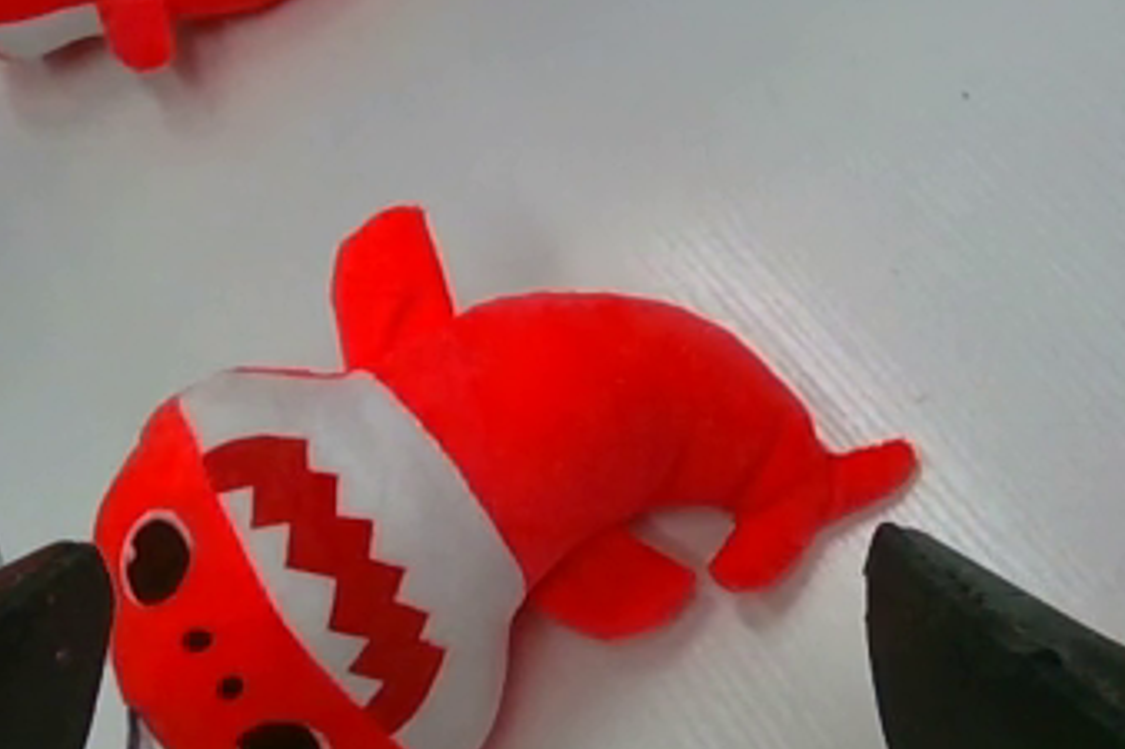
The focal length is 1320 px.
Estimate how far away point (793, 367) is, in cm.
38.3
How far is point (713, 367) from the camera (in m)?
0.341
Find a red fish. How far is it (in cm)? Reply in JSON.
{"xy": [327, 544], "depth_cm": 30.8}
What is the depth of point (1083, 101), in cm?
37.9
